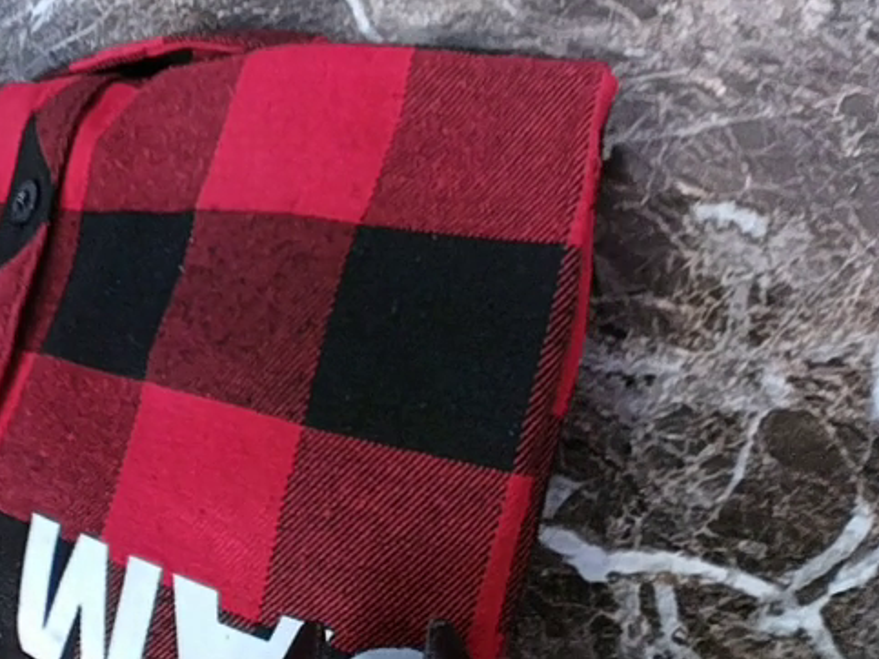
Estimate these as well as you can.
Would pulling the flannel to the left bring it closer to the centre of the photo? No.
Would the flannel have a bigger row number than the white lettering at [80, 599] in an image array where row 0 is the top? No.
